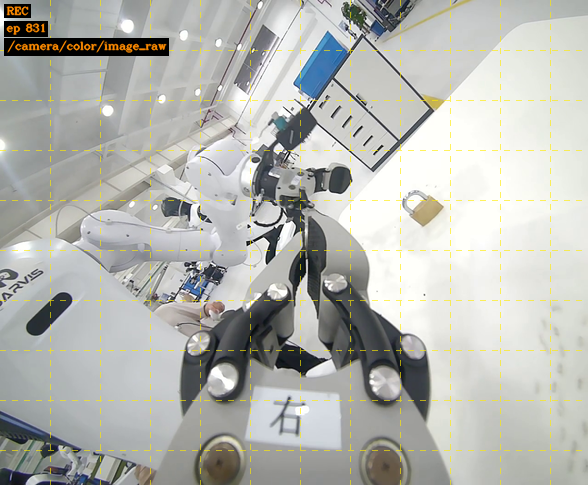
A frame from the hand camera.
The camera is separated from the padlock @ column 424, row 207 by 34.4 cm.
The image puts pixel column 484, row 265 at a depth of 24.4 cm.
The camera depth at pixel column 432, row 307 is 27.3 cm.
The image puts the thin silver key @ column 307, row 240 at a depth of 11.7 cm.
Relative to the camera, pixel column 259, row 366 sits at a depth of 6.2 cm.
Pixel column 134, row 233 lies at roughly 50.4 cm from the camera.
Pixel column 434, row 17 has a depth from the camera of 302.7 cm.
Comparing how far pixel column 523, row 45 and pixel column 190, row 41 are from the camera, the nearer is pixel column 523, row 45.
